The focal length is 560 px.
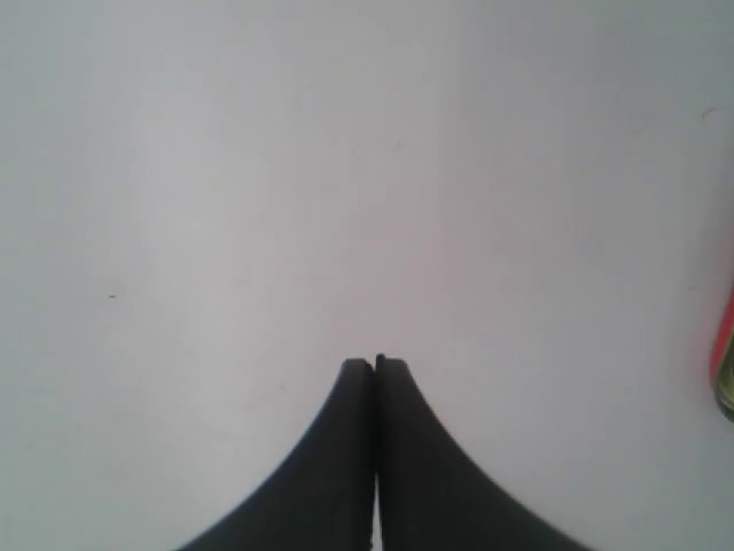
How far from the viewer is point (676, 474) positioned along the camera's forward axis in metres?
0.23

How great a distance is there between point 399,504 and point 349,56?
0.472 feet

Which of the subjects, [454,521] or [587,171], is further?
[587,171]

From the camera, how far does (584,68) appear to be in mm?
180

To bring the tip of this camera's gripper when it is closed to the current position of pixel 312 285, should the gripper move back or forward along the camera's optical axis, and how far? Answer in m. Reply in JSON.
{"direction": "forward", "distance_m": 0.087}

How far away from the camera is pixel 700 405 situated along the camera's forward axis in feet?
0.73

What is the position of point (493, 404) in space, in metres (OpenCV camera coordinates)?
(0.051, 0.061, 0.224)

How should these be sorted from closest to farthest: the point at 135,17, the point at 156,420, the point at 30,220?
the point at 135,17, the point at 30,220, the point at 156,420

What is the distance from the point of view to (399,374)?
0.350 feet

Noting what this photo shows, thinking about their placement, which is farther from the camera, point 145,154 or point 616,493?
point 616,493

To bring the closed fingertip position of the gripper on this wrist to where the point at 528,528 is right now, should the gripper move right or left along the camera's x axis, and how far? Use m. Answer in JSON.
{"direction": "right", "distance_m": 0.016}

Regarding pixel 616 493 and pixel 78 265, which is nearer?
pixel 78 265

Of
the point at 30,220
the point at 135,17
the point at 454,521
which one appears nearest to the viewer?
the point at 454,521

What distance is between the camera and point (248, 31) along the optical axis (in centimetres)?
17.7

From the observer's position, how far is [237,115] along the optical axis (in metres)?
0.19

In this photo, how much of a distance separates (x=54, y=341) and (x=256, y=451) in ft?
0.29

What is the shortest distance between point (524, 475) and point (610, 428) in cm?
4.0

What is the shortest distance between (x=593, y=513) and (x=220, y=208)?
198 millimetres

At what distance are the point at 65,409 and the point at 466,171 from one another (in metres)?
0.18

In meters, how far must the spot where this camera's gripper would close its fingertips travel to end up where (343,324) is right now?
0.09

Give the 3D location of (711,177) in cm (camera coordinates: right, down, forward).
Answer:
(11.6, -2.4, 19.1)

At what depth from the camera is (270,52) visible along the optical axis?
0.18m

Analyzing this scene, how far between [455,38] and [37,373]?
19.7cm

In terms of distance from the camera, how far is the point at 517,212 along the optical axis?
7.73 inches

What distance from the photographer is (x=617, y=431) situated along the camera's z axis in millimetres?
226

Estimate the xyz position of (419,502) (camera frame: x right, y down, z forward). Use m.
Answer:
(0.007, 0.030, 0.068)

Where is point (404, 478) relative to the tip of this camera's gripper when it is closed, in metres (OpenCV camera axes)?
(0.004, -0.002, -0.046)
